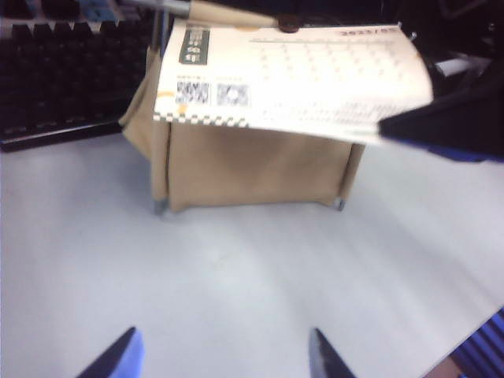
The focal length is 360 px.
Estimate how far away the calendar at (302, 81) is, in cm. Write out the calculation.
Actual span ≈ 15.5 cm
Edge pixels: (160, 78), (431, 85)
Span in the image = sqrt((431 - 160)^2 + (85 - 78)^2) = 271 px
Depth = focal length * actual span / span in the image = 360 * 15.5 / 271 = 20.6 cm
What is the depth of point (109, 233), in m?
0.282
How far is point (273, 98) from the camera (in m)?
0.196
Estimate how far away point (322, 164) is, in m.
0.319
